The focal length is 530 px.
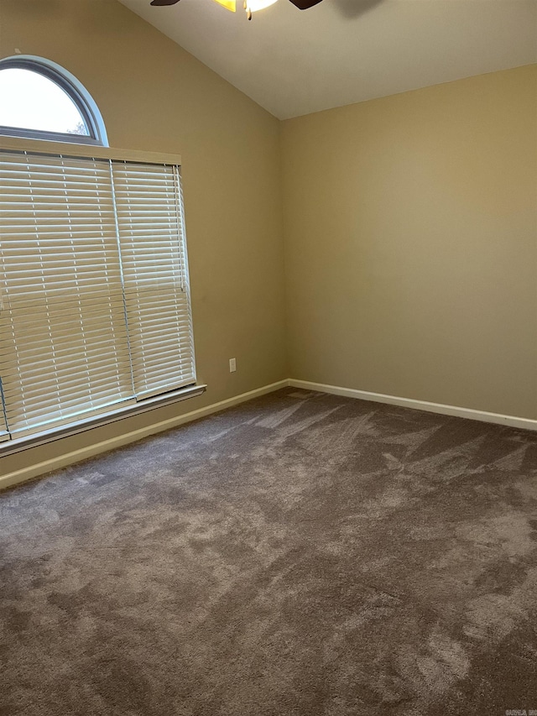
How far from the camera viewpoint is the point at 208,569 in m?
2.29

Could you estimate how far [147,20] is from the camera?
3602 millimetres

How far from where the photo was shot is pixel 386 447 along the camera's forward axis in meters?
3.51

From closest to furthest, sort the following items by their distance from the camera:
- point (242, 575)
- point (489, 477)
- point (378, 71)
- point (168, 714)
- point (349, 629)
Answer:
point (168, 714)
point (349, 629)
point (242, 575)
point (489, 477)
point (378, 71)

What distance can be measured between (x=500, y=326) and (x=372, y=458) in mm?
1353

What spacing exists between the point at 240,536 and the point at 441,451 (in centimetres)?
156

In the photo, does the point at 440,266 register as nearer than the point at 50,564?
No

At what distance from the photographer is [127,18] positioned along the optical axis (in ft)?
11.5

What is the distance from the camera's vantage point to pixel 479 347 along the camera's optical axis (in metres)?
3.86

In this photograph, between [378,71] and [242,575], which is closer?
[242,575]

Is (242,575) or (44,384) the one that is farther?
(44,384)

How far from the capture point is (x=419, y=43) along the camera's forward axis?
3.31 meters

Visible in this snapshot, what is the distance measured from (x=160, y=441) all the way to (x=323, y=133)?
2.83m

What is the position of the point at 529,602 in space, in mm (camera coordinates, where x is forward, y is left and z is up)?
(1994, -979, -918)

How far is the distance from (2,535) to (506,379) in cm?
331

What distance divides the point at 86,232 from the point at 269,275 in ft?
5.96

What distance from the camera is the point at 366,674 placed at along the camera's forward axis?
5.57 feet

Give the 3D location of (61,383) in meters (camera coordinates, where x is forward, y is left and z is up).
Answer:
(3.38, 1.32, -0.16)

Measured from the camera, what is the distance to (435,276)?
13.1 ft

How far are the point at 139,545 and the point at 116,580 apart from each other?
0.89 ft

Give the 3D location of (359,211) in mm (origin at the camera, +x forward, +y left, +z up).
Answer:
(4328, -743, 1198)

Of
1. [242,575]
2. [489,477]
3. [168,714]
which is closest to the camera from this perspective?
[168,714]

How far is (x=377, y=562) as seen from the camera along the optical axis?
2279 mm
